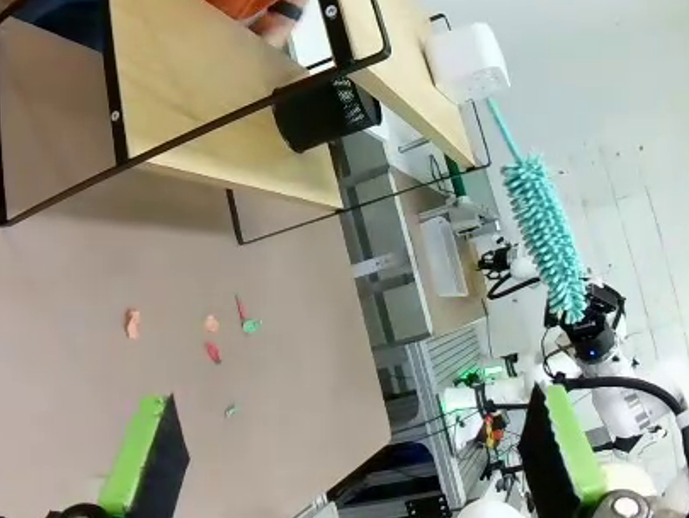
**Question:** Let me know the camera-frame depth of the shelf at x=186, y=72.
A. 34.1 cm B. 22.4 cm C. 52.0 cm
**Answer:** C

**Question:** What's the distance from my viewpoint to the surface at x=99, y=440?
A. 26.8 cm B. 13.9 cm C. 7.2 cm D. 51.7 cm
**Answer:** D

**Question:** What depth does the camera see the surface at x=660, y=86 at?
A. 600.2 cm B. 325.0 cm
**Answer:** B

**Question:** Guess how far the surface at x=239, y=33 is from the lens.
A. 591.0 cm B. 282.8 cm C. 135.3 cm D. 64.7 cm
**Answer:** D

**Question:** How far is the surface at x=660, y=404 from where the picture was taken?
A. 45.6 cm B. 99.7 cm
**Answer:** B

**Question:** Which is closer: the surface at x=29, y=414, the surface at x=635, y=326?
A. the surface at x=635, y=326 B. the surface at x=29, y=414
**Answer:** B

